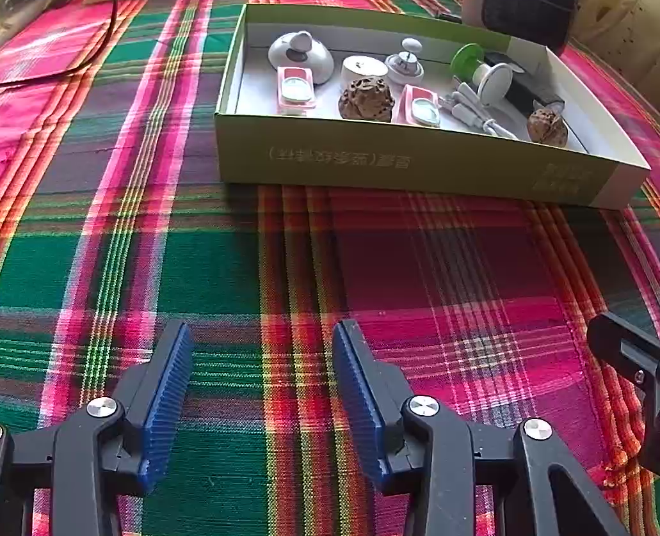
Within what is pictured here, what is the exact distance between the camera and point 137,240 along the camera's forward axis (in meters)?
0.141

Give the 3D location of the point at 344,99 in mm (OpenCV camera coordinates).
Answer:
(9, -80, 178)

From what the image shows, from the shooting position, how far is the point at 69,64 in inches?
8.47

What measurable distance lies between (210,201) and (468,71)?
0.601 feet

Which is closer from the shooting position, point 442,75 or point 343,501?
point 343,501

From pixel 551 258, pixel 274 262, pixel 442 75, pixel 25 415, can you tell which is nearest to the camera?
pixel 25 415

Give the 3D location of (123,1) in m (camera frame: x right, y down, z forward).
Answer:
(-0.214, -0.290, 0.311)

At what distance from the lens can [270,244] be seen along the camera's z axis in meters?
0.149

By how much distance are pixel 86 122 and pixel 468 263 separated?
210 mm

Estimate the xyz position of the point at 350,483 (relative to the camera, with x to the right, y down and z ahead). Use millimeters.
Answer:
(8, 64, 104)

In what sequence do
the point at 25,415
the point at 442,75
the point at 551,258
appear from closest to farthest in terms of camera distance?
the point at 25,415 → the point at 551,258 → the point at 442,75

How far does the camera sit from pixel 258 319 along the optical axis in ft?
0.428

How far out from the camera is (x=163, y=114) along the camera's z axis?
0.618 ft

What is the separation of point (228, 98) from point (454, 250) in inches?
4.70

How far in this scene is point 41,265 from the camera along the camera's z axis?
0.417 feet

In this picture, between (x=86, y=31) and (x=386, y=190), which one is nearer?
(x=386, y=190)

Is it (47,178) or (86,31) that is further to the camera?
(86,31)

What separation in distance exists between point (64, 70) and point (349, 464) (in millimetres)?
297

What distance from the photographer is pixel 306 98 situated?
0.550 ft

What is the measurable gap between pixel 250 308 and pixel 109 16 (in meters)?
0.344

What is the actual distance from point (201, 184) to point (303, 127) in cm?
5.4

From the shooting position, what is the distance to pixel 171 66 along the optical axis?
22.0 centimetres

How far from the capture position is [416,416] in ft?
0.258
